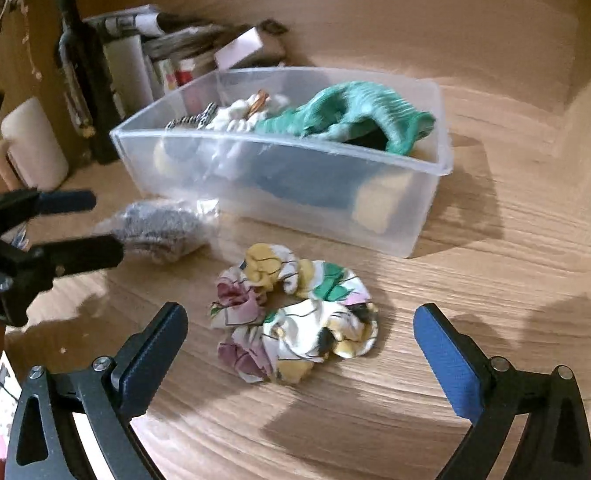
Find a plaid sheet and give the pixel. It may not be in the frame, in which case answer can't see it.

can't see it

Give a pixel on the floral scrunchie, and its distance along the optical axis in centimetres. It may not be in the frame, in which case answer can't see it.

294,314, 12.8 cm

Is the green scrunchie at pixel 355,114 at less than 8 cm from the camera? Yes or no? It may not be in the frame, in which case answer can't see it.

No

